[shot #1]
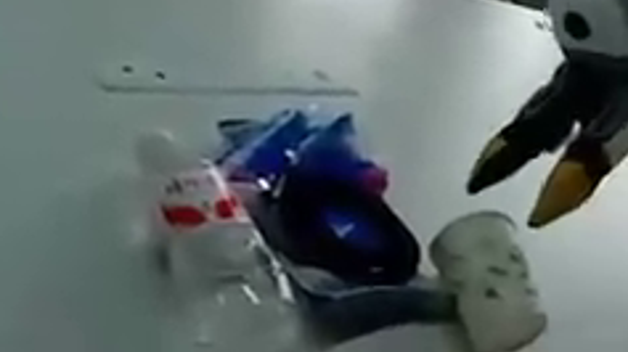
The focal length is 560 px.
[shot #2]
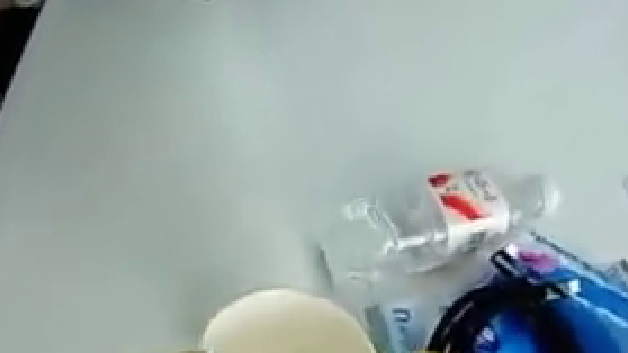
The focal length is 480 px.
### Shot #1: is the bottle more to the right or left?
Left

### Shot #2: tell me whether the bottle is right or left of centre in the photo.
Right

